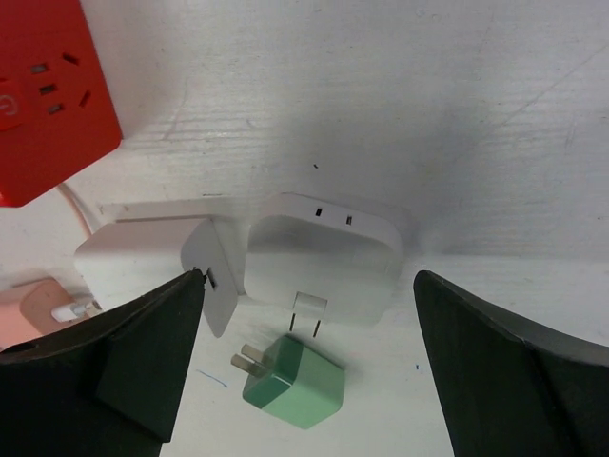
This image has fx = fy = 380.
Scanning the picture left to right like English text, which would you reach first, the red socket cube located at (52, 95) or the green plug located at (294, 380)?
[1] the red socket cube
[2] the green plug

[1] the red socket cube

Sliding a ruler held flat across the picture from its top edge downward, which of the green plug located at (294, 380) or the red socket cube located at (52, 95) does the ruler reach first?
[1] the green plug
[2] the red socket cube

[2] the red socket cube

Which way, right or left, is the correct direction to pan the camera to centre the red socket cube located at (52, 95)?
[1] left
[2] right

[1] left

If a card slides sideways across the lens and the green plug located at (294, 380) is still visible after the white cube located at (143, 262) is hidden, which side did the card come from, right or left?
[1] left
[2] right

[1] left

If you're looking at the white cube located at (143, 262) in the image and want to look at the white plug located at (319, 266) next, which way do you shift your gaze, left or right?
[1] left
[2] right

[2] right

